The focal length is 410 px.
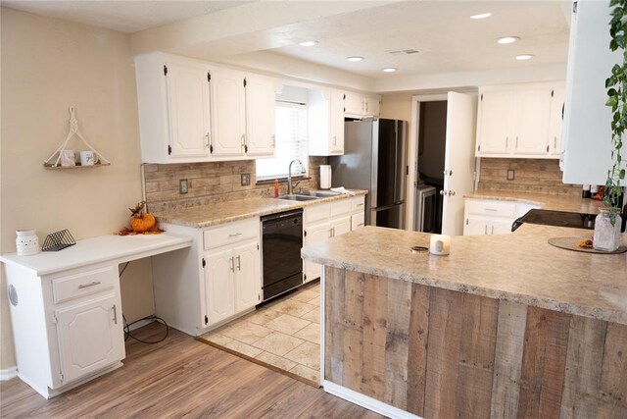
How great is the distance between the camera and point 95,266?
253cm

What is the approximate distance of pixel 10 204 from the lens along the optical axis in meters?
2.58

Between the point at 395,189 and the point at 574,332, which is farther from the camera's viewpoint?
the point at 395,189

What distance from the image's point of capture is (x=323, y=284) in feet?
7.68

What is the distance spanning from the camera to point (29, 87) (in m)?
2.62

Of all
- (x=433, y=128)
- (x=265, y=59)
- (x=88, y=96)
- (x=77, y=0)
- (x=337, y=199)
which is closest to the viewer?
(x=77, y=0)

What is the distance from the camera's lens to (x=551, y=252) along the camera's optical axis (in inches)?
88.2

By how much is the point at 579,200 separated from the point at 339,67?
9.49ft

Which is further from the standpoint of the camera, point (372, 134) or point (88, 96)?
point (372, 134)

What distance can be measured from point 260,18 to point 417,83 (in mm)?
3070

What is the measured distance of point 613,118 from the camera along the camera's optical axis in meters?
1.59

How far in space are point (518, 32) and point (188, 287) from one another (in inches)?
123

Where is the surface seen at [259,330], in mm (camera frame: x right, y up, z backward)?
(-434, -961, -3299)

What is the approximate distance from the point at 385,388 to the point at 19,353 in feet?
7.54

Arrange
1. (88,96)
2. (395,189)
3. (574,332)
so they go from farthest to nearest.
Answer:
(395,189), (88,96), (574,332)

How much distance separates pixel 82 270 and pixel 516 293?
233cm

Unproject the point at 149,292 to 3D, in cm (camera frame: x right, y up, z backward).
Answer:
(-136, -69, -342)

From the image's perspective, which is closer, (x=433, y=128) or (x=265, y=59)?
(x=265, y=59)

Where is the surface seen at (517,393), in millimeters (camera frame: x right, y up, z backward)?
(908, -818, -1838)

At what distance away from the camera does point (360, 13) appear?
6.90 ft

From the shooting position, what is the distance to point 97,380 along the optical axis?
2.63 meters

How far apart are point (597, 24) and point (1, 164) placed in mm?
3204

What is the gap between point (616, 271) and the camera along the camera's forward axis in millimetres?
1932
